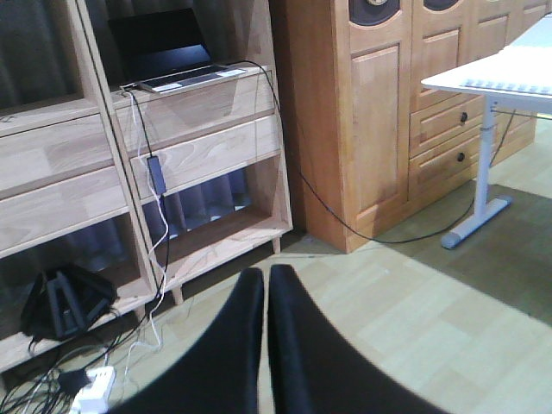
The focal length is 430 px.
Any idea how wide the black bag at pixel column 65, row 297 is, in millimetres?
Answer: 227 mm
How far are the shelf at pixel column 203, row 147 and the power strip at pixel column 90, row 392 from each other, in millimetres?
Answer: 788 mm
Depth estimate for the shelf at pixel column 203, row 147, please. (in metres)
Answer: 1.400 m
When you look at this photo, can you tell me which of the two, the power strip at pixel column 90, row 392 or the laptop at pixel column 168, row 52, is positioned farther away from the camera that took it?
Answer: the laptop
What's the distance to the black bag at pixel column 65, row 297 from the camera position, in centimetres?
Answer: 133.5 cm
